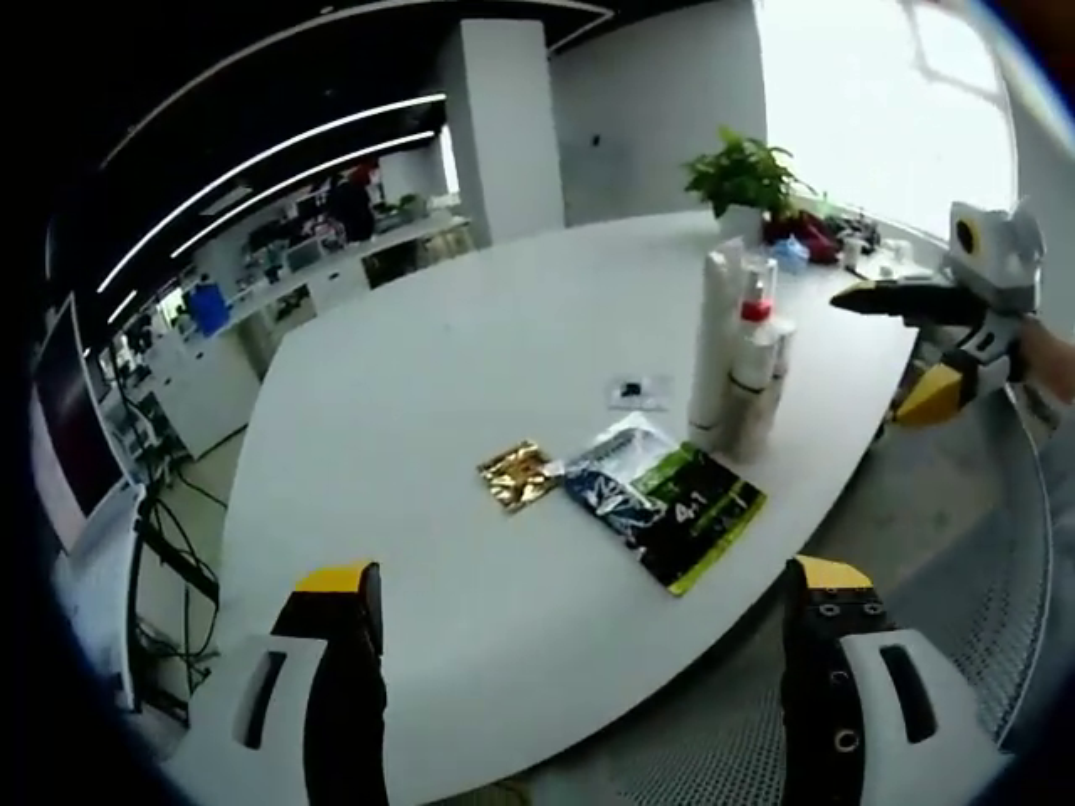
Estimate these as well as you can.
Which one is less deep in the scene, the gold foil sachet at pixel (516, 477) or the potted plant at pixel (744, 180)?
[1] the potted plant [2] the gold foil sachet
2
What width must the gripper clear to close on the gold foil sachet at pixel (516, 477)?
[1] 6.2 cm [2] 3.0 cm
1
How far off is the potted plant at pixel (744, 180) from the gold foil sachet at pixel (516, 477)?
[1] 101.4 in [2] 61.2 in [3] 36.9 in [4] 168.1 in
3
